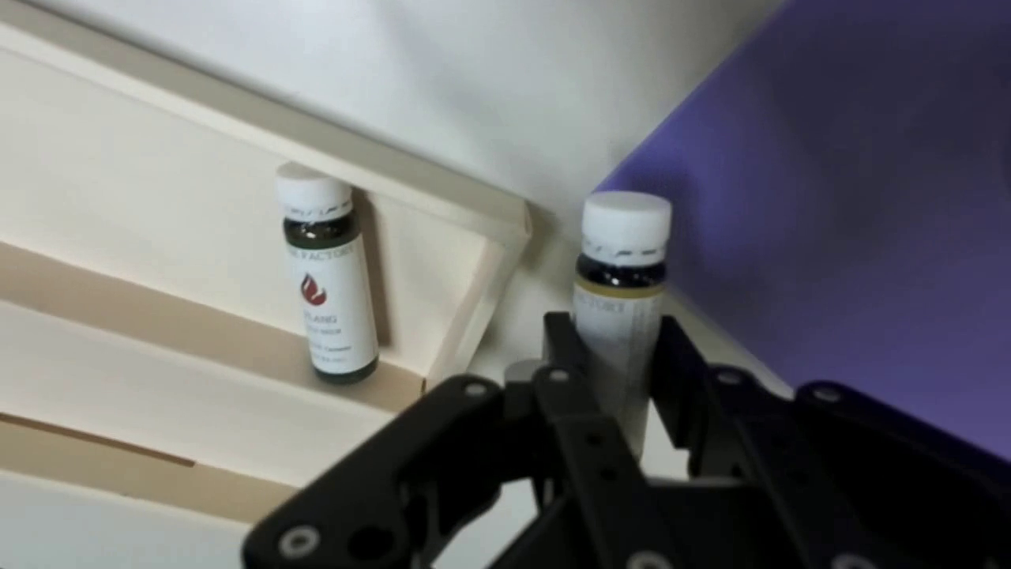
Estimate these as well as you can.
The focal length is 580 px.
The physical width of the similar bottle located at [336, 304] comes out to 2 centimetres.
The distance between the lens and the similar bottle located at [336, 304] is 19 centimetres.
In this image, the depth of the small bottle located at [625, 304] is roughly 15 centimetres.
